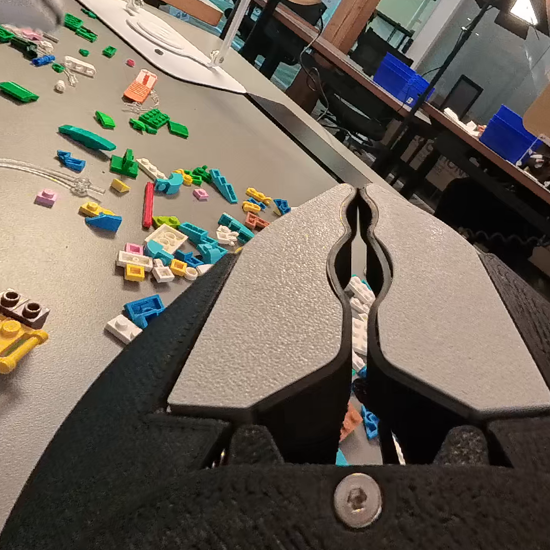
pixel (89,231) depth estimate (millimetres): 238
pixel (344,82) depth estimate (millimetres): 1871
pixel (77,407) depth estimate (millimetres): 75
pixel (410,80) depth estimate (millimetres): 1842
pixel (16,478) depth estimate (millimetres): 150
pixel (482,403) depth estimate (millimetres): 62
